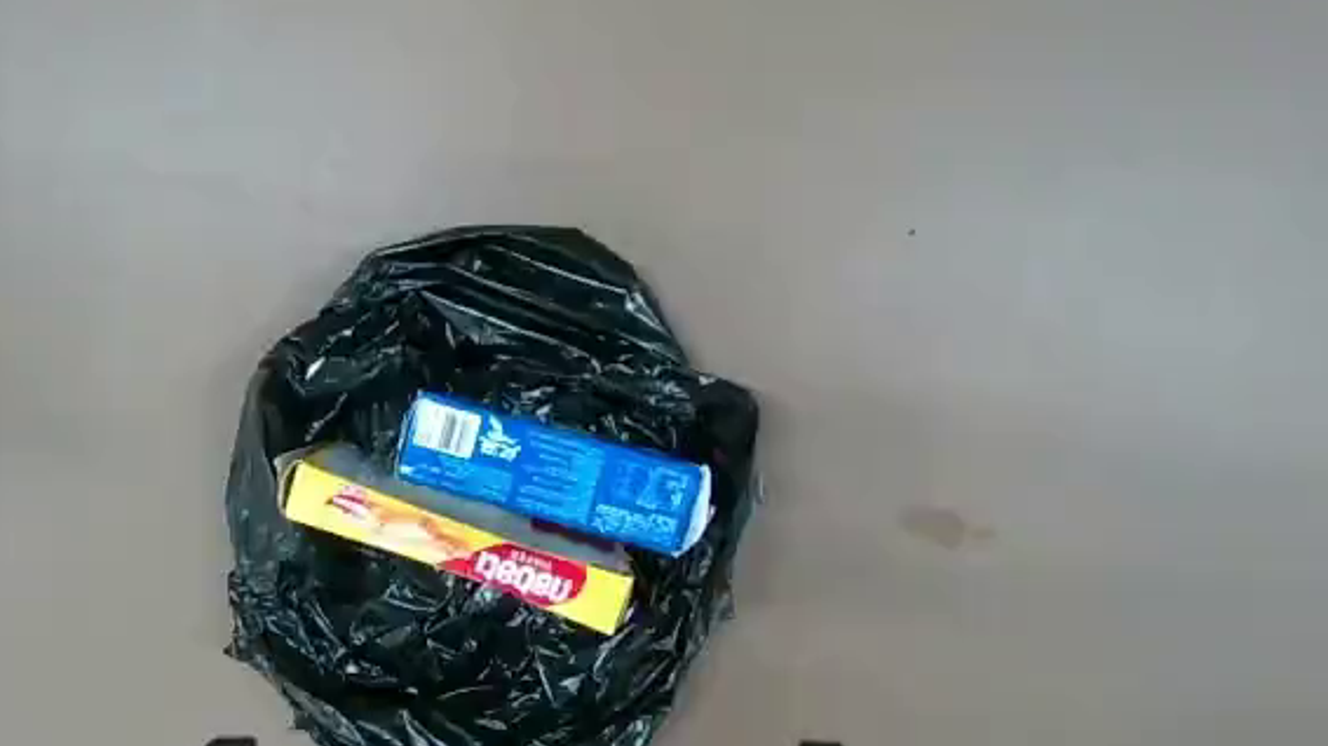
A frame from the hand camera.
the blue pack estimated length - 19 centimetres.
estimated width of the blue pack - 5 centimetres.
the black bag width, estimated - 33 centimetres.
